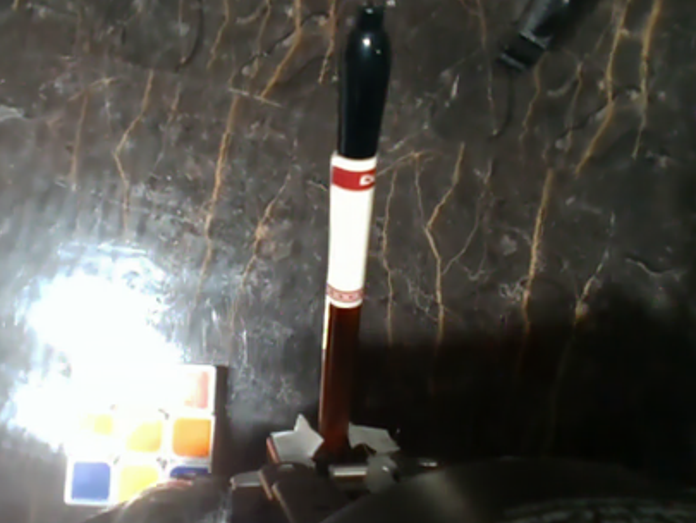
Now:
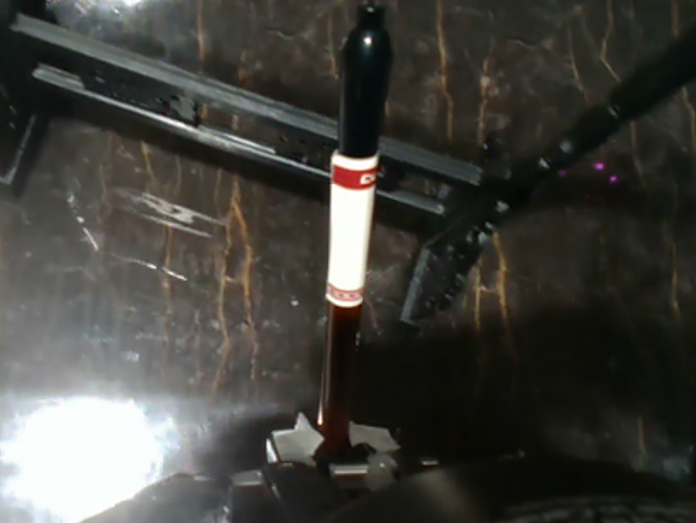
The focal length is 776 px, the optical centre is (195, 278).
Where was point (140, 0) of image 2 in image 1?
out of view
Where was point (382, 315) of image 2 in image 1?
[494, 40]
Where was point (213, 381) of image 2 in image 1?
[273, 76]
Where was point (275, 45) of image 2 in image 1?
out of view
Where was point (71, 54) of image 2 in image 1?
out of view
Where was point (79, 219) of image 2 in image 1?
out of view
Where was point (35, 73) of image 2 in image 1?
out of view
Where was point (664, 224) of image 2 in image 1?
out of view
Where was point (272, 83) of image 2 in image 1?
out of view
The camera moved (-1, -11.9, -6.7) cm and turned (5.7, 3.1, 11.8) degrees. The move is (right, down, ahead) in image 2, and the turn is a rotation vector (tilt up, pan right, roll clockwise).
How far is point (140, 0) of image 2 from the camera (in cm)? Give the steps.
In image 1: out of view, so can't triangulate
Depth: about 48.1 cm
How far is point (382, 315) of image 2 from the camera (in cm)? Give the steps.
In image 1: (494, 40)
Lens distortion: small
With the camera's turn undone = (494, 40) rotated by (-5.7, -3.1, -11.8) degrees = (395, 76)
Parallax in y = 76 - 315 = -239 px
Pixels from centre = 76 - 278 = -202 px
Depth = (focal length * move down - pixels from centre * move ahead) / parallax = (776 * (-11.9) - (-202) * (-6.7)) / (-239) = (-9234.4 - 1353.4) / (-239) = -10587.8 / (-239) = 44.3 cm
